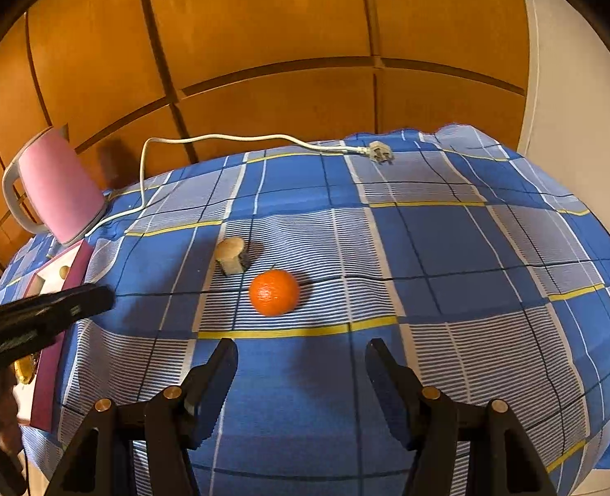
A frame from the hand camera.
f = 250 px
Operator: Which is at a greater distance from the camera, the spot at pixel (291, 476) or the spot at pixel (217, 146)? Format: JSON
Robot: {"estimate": "spot at pixel (217, 146)"}
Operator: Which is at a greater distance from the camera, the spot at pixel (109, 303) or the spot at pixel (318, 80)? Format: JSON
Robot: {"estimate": "spot at pixel (318, 80)"}
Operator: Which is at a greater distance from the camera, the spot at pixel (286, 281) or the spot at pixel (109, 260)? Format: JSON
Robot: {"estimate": "spot at pixel (109, 260)"}
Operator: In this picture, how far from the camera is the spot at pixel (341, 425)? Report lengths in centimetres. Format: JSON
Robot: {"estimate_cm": 12.6}
